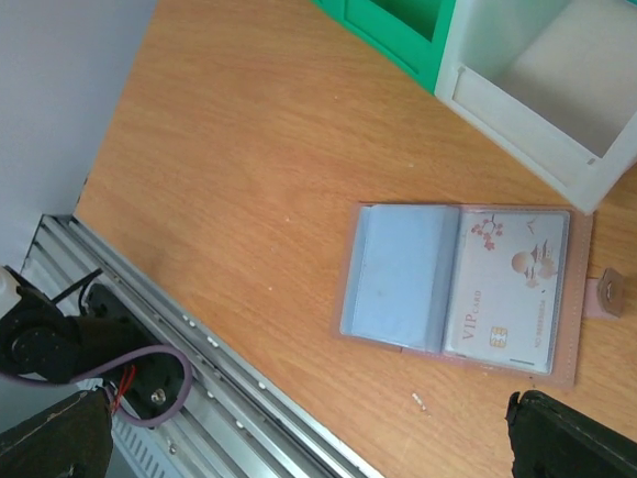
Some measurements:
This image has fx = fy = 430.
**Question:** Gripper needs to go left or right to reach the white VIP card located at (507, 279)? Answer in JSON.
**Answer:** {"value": "right"}

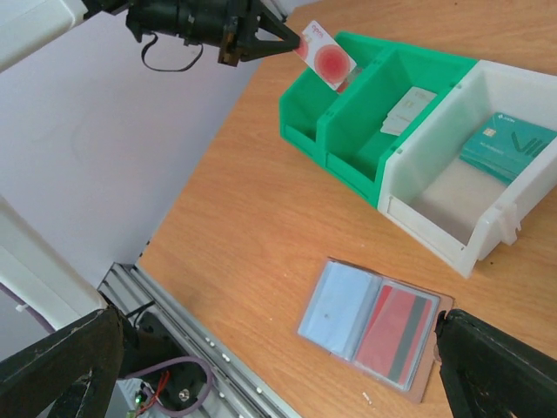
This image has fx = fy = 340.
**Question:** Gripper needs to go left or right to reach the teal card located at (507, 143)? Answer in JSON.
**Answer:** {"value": "right"}

